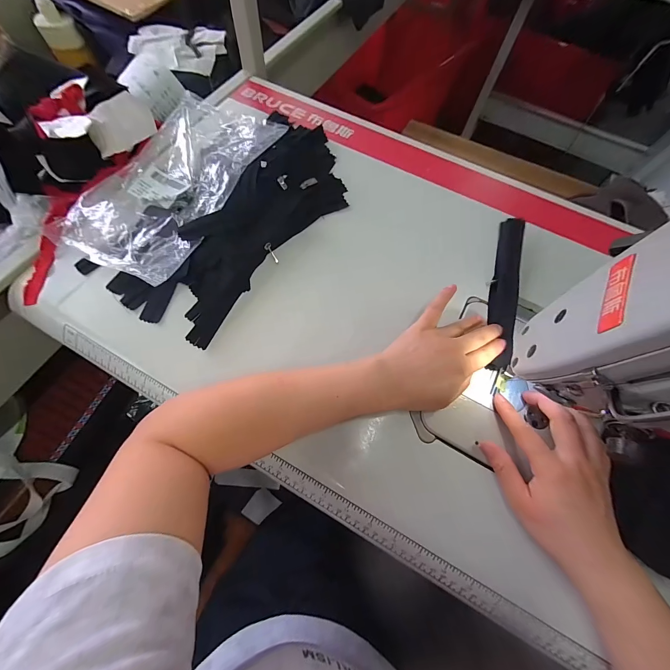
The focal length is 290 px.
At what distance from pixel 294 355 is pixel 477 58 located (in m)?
1.562

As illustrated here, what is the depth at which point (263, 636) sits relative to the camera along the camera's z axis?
311 millimetres

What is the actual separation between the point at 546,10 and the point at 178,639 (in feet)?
7.461

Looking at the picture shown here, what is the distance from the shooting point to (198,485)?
0.228 metres

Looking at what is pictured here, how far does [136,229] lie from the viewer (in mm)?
362

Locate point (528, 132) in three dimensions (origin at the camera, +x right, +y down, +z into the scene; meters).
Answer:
(0.963, -1.012, 1.477)

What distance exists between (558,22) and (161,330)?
2089mm

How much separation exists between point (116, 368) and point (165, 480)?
0.610 feet

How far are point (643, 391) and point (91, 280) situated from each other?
529 mm

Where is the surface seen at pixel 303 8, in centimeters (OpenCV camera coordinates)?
(-7.6, -76.8, 68.8)

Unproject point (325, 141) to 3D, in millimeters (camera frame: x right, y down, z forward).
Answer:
(-15, -306, 464)

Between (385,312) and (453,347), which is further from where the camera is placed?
(385,312)

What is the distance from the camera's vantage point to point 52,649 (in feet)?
0.403

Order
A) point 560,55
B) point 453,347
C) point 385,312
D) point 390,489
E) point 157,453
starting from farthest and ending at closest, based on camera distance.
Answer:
1. point 560,55
2. point 385,312
3. point 390,489
4. point 453,347
5. point 157,453

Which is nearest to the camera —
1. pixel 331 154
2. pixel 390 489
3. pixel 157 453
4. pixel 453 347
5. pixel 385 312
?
pixel 157 453

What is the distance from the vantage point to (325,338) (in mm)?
397

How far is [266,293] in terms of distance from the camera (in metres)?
0.375

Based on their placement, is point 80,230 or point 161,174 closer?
point 80,230

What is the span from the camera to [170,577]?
165 mm

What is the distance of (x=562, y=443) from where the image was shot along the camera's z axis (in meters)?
0.278

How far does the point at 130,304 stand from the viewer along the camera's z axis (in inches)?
13.62

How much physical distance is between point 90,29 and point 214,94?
406 mm

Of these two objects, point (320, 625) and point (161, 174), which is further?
point (161, 174)
